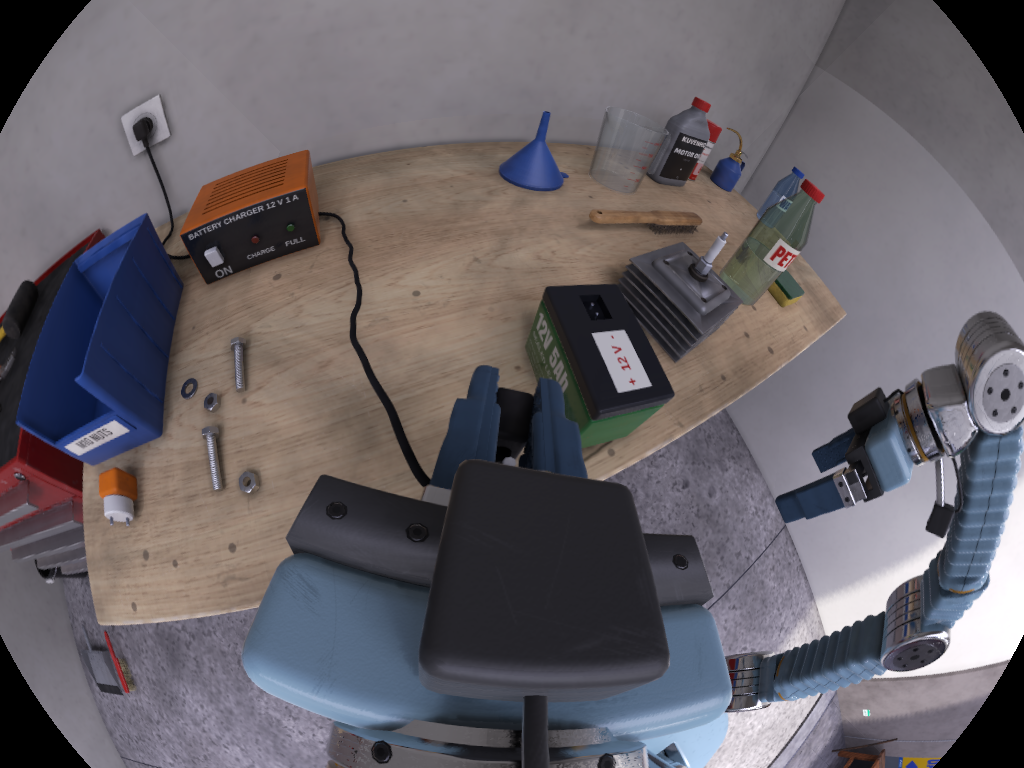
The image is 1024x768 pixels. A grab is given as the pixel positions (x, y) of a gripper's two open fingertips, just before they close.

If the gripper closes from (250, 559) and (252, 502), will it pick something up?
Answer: No

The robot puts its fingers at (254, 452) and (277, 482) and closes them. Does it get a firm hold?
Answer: No

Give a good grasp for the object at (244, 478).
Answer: [[243, 505], [259, 463]]

